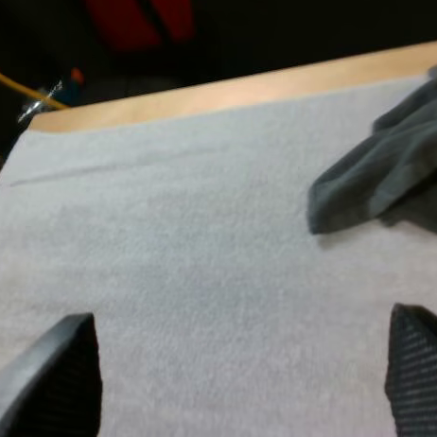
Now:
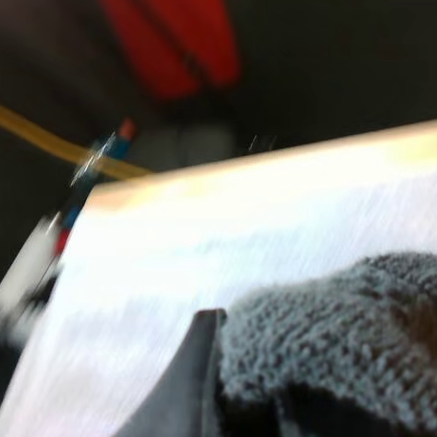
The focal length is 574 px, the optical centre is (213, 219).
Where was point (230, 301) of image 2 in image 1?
[157, 204]
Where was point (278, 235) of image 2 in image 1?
[207, 146]
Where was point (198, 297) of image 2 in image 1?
[129, 206]
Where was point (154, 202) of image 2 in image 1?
[94, 123]
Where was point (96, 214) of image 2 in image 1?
[36, 133]
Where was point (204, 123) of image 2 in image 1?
[152, 78]
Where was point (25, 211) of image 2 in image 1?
out of view
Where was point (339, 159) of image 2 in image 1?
[267, 82]
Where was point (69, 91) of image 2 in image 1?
[19, 29]
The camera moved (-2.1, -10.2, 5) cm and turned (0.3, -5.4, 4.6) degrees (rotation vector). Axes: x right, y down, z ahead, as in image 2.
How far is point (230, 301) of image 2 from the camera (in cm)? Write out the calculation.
In image 1: (157, 204)
Lens distortion: small
With the camera's turn undone = (157, 204) rotated by (-0.3, 5.4, -4.6) degrees = (210, 209)
Parallax in y = 209 - 301 = -92 px
Pixels from centre = 209 - 219 = -10 px
Depth = (focal length * move down - pixels from centre * move ahead) / parallax = (574 * (-10.2) - (-10) * 5) / (-92) = (-5854.8 - (-50)) / (-92) = -5804.8 / (-92) = 63.1 cm
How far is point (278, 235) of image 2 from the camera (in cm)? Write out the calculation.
In image 1: (207, 146)
Lens distortion: small
With the camera's turn undone = (207, 146) rotated by (-0.3, 5.4, -4.6) degrees = (255, 147)
Parallax in y = 147 - 235 = -88 px
Pixels from centre = 147 - 219 = -72 px
Depth = (focal length * move down - pixels from centre * move ahead) / parallax = (574 * (-10.2) - (-72) * 5) / (-88) = (-5854.8 - (-360)) / (-88) = -5494.8 / (-88) = 62.4 cm
